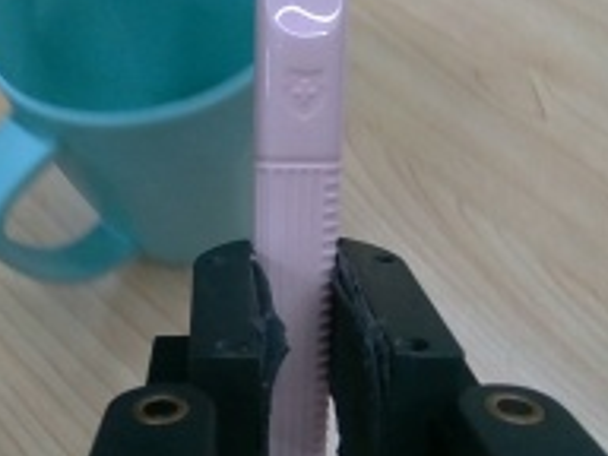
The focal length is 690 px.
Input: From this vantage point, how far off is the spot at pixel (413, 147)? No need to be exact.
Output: 26 centimeters
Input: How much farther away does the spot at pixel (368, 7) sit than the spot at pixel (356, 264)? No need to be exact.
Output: 20 centimeters
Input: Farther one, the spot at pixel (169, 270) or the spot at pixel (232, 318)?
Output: the spot at pixel (169, 270)
